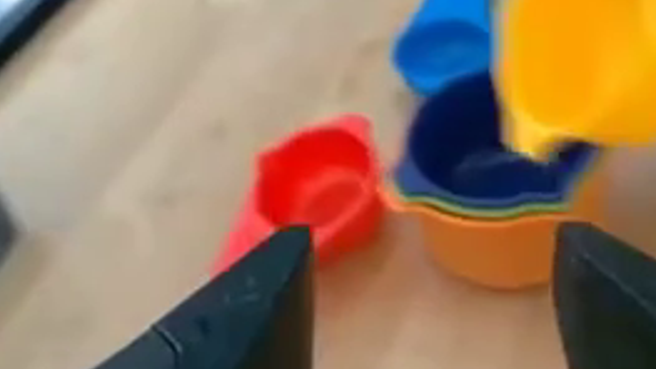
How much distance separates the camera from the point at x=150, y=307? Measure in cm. 38.7
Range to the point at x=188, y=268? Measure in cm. 39.8
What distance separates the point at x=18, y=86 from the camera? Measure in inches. 21.8
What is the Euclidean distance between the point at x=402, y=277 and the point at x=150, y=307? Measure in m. 0.121
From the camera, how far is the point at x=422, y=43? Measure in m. 0.430
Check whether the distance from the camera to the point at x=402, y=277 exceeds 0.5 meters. no
